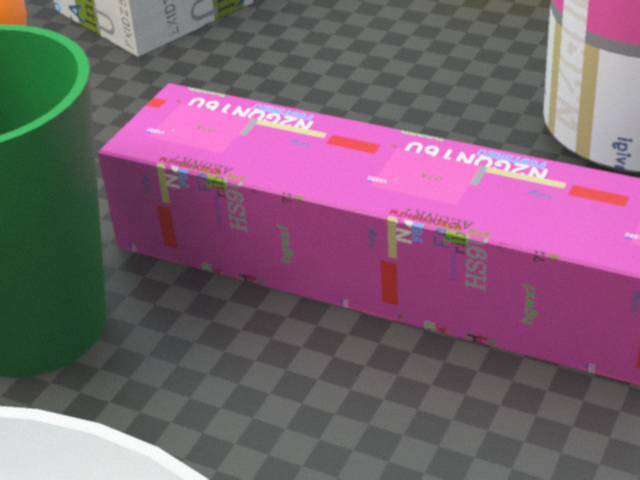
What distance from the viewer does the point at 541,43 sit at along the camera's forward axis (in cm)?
50.6

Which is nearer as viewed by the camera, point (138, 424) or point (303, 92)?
point (138, 424)

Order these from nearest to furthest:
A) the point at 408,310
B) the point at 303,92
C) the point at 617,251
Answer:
the point at 617,251 → the point at 408,310 → the point at 303,92

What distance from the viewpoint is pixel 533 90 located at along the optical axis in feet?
1.568

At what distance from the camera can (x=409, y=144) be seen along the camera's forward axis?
1.251 ft

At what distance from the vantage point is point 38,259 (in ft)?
1.109

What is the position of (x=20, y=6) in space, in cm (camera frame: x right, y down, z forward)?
(-11.9, -9.3, 48.3)

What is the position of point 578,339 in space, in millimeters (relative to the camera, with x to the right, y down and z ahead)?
(74, 29, 349)

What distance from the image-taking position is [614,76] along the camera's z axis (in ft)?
1.330

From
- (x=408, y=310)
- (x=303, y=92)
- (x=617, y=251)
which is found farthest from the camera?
(x=303, y=92)

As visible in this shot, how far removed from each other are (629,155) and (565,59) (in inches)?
1.57

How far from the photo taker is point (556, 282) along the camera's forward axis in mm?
340

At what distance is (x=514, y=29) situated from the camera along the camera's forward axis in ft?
1.695

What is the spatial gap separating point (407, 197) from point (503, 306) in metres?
0.043

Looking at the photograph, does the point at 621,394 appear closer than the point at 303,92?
Yes

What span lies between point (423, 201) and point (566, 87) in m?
0.097

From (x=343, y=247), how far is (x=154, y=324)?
66mm

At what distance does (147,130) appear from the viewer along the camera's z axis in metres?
0.397

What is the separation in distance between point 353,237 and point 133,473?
0.117 meters

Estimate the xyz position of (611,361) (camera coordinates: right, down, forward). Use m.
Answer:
(0.084, 0.035, 0.348)

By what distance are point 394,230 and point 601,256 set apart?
60mm

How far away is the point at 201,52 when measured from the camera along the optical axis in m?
0.517
